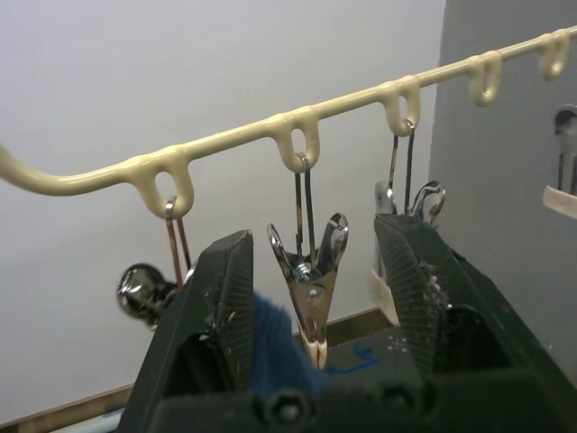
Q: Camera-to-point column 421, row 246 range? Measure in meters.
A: Approximately 0.078 m.
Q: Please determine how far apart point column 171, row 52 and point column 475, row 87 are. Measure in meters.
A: Approximately 0.654 m.
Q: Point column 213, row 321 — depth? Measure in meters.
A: Approximately 0.067 m.
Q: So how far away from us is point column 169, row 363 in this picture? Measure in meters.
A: Approximately 0.062 m.
